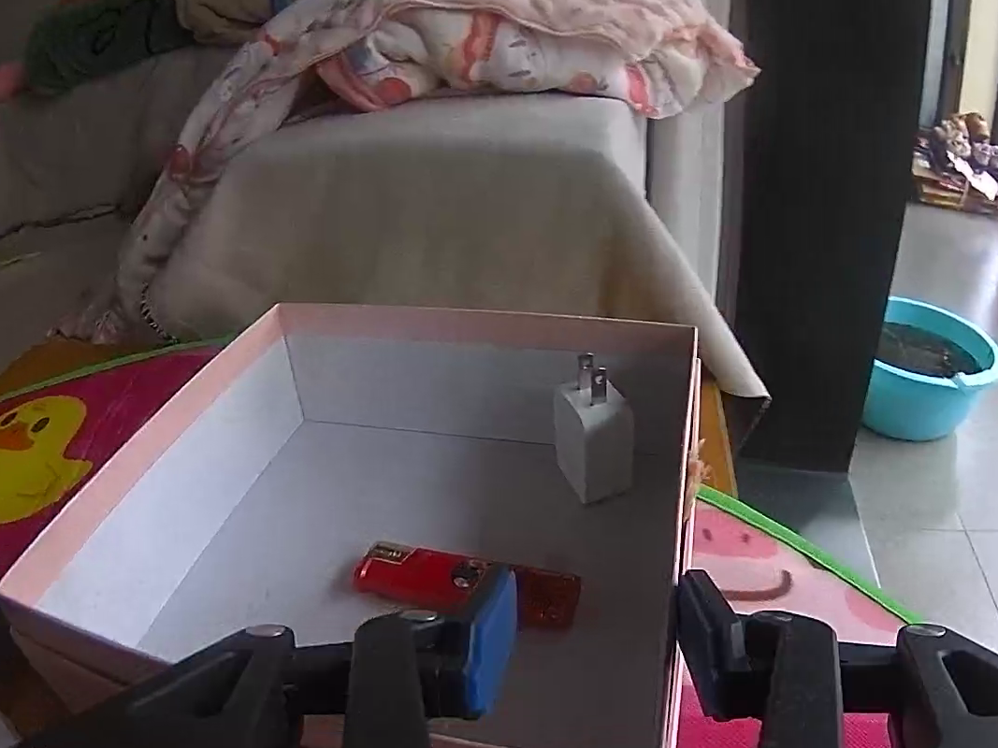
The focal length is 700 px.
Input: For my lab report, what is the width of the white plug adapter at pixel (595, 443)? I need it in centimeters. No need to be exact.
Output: 3 cm
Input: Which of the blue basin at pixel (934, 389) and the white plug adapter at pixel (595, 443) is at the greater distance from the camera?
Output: the blue basin
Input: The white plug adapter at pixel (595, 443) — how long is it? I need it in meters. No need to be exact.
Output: 0.05 m
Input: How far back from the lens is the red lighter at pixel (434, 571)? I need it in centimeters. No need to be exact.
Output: 21 cm
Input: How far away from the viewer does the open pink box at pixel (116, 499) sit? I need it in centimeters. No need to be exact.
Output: 18 cm
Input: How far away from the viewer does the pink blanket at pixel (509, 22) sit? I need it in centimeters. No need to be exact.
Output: 37 cm
